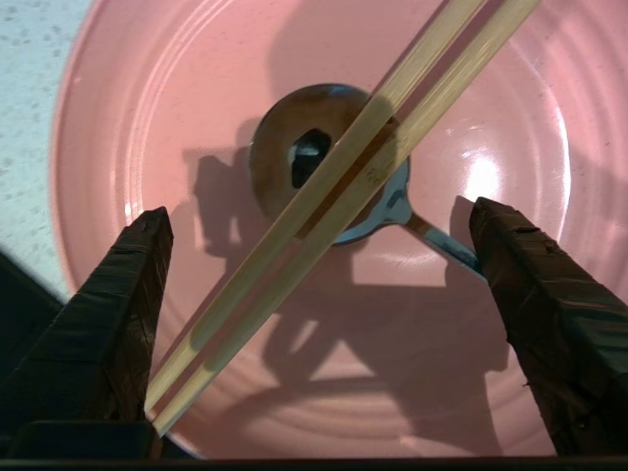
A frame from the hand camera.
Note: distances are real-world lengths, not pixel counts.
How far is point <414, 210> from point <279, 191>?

47 mm

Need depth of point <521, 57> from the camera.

133 mm

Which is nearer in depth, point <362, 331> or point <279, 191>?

Point <279, 191>

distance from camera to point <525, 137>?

136 mm

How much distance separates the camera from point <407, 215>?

142 mm

